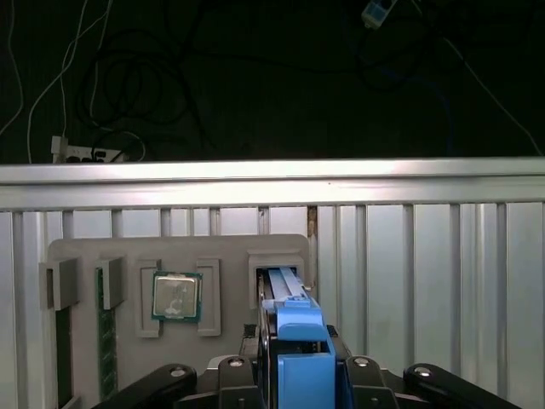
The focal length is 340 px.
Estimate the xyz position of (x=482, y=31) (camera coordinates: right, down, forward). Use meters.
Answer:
(0.693, -0.584, 1.100)

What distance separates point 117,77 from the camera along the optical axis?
109.6cm

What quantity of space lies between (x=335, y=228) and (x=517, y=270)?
15.8 centimetres

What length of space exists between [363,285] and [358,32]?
105.6 cm

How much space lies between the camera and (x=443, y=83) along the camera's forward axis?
3.623 feet

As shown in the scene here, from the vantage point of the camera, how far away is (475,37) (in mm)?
1100

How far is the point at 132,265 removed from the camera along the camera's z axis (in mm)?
259

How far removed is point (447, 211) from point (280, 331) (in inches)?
8.39

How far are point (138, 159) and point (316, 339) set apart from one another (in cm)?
109.7

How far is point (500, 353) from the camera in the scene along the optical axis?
280mm

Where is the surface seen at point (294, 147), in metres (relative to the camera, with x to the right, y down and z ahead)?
(0.070, -0.200, 1.102)

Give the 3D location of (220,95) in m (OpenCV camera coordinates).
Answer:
(-0.168, -0.371, 1.095)

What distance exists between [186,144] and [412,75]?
0.778 metres

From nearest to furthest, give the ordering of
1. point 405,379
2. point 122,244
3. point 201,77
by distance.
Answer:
point 405,379 → point 122,244 → point 201,77

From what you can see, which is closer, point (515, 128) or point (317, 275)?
point (317, 275)

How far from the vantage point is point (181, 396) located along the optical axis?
95 mm

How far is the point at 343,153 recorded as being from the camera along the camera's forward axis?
110.8cm

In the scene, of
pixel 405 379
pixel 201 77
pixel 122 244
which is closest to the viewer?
pixel 405 379

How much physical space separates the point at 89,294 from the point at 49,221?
6.8cm

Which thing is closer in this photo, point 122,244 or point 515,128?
point 122,244

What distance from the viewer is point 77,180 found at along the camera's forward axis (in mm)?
269

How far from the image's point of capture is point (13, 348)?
271 mm
